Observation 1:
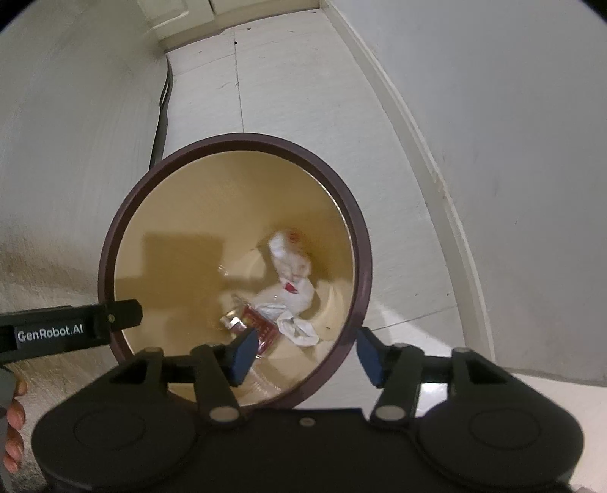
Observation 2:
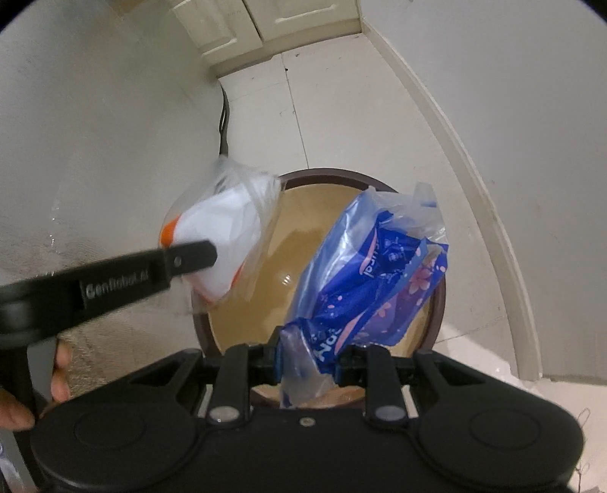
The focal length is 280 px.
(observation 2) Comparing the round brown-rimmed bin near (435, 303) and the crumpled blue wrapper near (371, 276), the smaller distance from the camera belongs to the crumpled blue wrapper.
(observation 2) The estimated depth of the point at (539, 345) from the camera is 31 cm.
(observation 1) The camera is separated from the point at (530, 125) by 18 cm.
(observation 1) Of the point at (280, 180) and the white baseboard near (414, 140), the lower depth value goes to the point at (280, 180).
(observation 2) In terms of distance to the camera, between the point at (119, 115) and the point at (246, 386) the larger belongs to the point at (119, 115).
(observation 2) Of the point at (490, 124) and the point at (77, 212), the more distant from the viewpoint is the point at (490, 124).
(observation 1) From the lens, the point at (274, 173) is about 26 cm away.
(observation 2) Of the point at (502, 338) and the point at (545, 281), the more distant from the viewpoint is the point at (502, 338).
